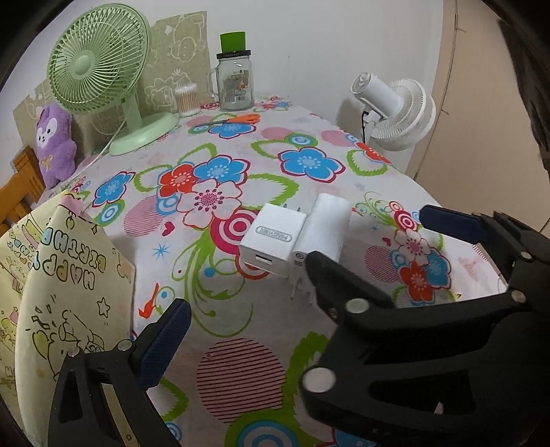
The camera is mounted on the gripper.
Input: Could you figure out which of the spot at pixel (305, 237) and the spot at pixel (423, 152) is farther away?
A: the spot at pixel (305, 237)
B: the spot at pixel (423, 152)
Output: B
Input: Determine whether the spot at pixel (418, 116) is positioned farther from the camera than the spot at pixel (173, 131).
A: No
B: Yes
Output: B
Input: camera distance: the spot at pixel (428, 171) less than the spot at pixel (317, 173)?
A: Yes
B: No
Output: B
Input: distance camera the spot at pixel (364, 182)
A: 4.2 inches
B: 2.0 inches
C: 9.0 inches
D: 19.4 inches
Output: C
Input: How far is the spot at pixel (423, 152) away from the spot at pixel (364, 182)?
A: 61.7 inches
B: 90.5 inches
C: 42.1 inches
Output: C
